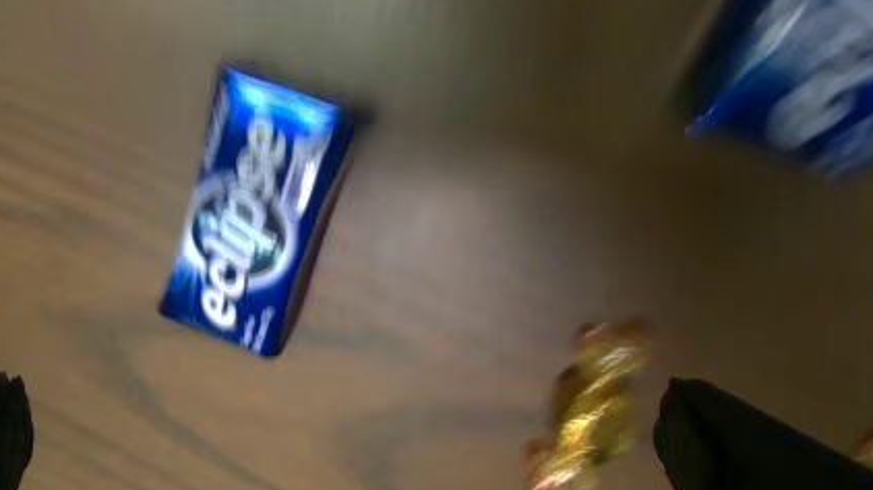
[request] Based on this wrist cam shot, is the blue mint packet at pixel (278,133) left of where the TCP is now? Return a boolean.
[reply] true
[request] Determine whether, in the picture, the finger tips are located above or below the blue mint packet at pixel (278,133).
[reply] In the picture, the finger tips are below the blue mint packet at pixel (278,133).
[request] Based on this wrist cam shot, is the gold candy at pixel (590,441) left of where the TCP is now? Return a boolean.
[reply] false
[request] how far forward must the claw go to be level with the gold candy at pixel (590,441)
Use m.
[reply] It's 0.057m.
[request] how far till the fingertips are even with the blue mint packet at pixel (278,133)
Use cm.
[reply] 8.4cm from the fingertips.
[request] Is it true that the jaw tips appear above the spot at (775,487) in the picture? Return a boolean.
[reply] True.
